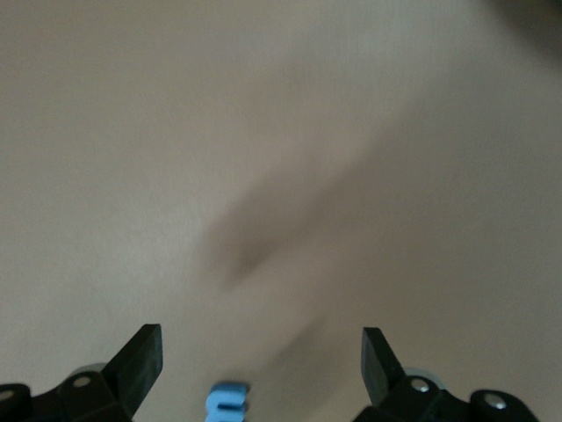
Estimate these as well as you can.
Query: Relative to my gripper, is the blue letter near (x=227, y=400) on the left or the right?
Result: Left, as far as I can tell.
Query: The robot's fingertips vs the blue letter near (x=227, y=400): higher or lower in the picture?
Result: The robot's fingertips are higher in the picture.
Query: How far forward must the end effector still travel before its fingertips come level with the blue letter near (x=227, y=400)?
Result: 0.05 meters along the approach axis.
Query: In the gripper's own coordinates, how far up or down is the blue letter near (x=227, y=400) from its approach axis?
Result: The gripper should go 0.06 meters down.
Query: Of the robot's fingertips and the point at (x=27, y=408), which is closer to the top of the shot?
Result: The robot's fingertips are closer to the top edge than the point at (x=27, y=408).
